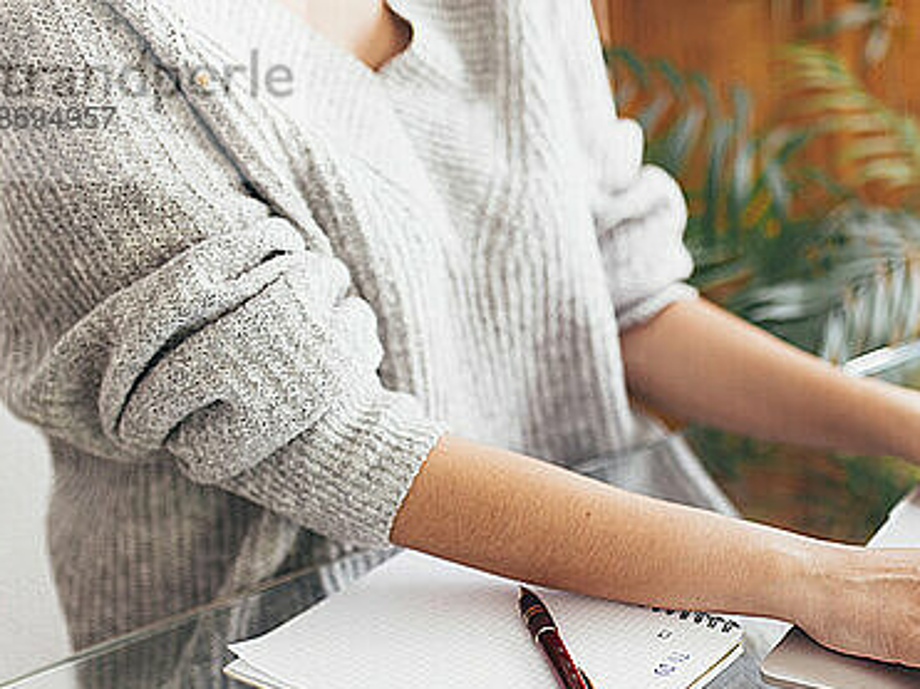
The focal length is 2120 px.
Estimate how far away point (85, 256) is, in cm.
108.5
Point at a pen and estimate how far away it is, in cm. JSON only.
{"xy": [564, 665], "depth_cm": 102.5}
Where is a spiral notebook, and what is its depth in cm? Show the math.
Pixel: (484, 672)
Opposite edges: (231, 648), (712, 677)
Size in pixels = √((712 − 231)² + (677 − 648)²) = 482 px
True size ≈ 23.7 cm
Distance from the camera = focal length × true size ÷ size in pixels = 2120 × 23.7 ÷ 482 = 104.2 cm
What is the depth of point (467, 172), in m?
1.28
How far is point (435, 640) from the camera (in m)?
1.07
